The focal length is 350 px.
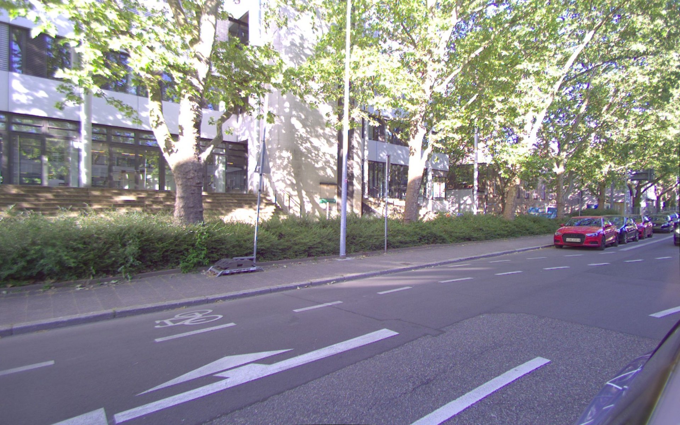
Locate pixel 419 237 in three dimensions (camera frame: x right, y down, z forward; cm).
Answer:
(317, 104, 1324)

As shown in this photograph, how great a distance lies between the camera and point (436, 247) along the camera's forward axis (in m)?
13.3

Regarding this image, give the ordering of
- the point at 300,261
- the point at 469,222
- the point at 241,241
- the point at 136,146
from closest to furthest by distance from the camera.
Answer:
the point at 241,241 → the point at 300,261 → the point at 469,222 → the point at 136,146

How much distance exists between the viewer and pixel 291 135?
1912 centimetres

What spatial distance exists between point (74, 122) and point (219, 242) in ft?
45.9

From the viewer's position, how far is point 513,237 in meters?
18.3

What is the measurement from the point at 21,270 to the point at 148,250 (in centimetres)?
204

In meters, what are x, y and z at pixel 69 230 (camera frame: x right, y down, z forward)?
(-5.10, 0.40, 6.73)

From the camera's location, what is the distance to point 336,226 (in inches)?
486

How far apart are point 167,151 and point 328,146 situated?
12.8 meters

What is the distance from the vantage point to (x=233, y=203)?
16.7m

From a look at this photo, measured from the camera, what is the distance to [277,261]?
9.29 m

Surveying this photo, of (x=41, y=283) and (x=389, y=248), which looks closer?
(x=41, y=283)

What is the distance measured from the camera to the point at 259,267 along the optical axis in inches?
326

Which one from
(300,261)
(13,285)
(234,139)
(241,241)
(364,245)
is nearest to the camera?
(13,285)

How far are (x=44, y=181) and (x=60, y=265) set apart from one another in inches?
464

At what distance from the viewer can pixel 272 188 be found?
19160 mm

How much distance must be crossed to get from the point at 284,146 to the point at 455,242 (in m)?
10.0

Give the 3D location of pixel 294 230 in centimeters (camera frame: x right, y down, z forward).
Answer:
(-119, 62, 1023)

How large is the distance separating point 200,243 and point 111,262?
1739 millimetres

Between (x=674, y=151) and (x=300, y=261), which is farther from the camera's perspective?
(x=674, y=151)

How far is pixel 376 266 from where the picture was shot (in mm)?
9393

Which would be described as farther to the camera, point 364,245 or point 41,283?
point 364,245
